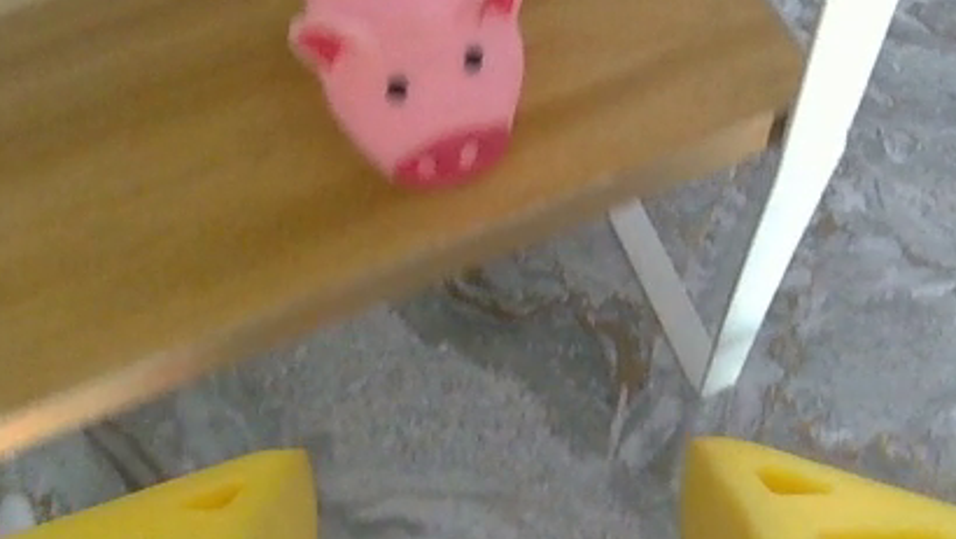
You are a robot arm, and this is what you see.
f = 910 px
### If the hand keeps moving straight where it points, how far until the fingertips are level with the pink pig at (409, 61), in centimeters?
4.8 cm

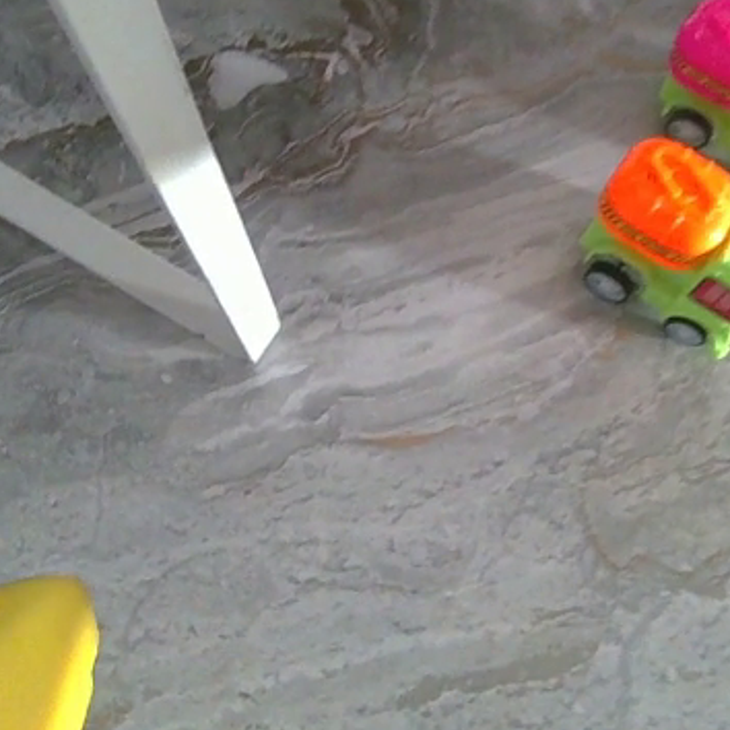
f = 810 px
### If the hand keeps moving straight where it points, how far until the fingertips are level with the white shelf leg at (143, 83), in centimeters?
3.3 cm

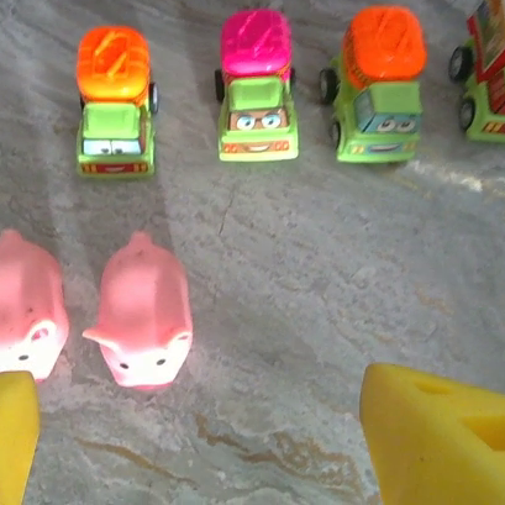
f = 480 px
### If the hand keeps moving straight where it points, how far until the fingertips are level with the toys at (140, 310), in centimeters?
5.2 cm

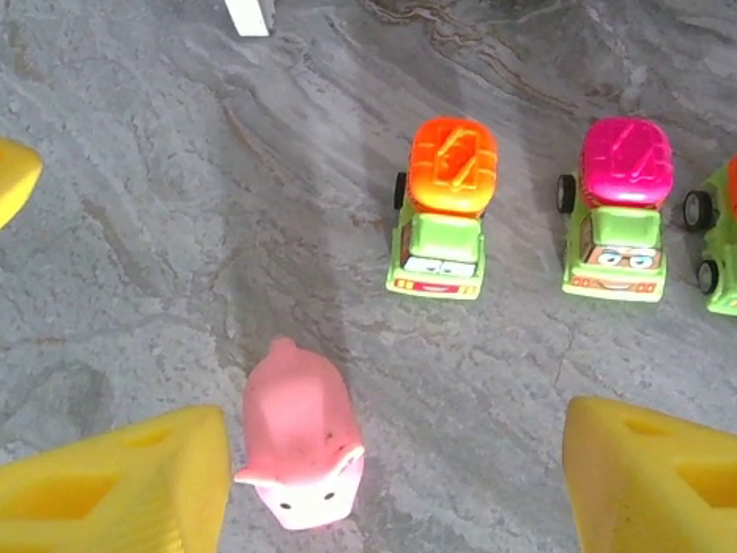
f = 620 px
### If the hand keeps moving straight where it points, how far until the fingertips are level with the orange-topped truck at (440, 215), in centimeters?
8.8 cm

